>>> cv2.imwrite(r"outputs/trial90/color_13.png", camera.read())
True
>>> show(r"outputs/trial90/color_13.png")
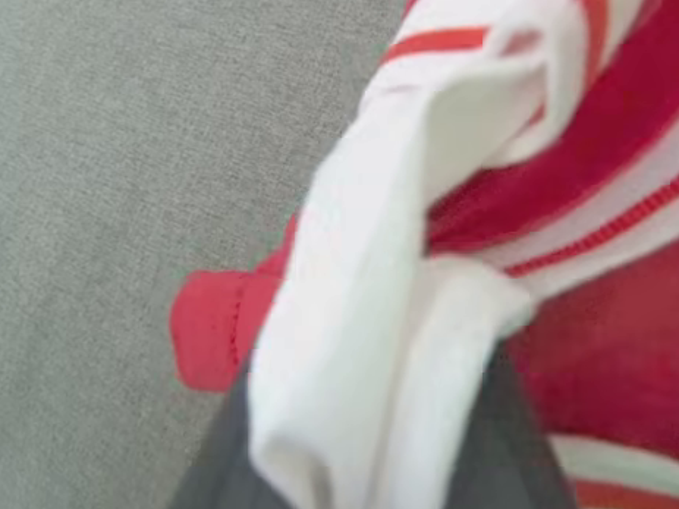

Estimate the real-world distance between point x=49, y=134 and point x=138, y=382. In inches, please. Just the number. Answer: 5.3
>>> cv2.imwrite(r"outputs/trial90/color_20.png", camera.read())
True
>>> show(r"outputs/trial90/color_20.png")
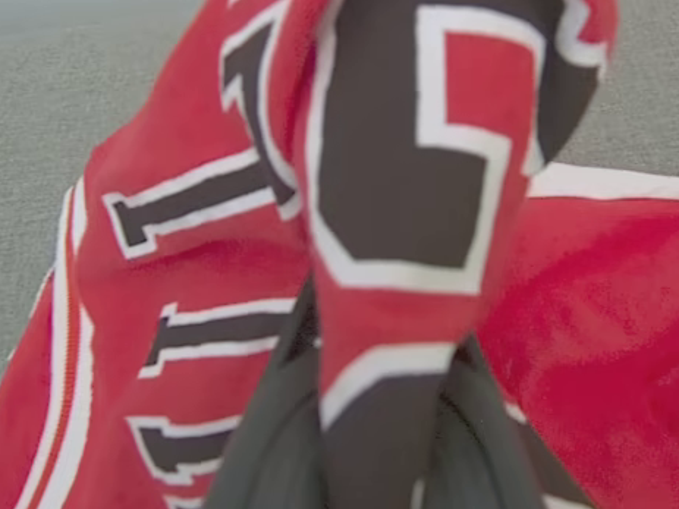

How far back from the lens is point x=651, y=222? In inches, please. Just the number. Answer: 8.9
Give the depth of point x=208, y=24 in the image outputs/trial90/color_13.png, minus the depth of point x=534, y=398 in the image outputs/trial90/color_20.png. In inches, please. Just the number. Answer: 3.3
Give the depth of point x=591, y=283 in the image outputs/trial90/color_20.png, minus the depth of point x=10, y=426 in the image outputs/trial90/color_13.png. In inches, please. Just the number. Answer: -3.1
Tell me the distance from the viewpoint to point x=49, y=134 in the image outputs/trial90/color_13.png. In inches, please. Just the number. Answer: 12.9
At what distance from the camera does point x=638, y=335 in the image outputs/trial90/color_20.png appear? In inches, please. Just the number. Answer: 8.3
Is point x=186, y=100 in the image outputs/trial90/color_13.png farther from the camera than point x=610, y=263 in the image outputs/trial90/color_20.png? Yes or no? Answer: yes
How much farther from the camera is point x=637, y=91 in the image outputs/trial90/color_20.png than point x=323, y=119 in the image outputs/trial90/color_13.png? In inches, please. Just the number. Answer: 2.2
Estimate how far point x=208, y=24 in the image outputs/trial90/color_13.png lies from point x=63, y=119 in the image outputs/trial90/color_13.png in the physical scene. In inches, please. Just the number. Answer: 3.4
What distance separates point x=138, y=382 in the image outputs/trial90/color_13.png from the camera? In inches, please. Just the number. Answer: 10.2
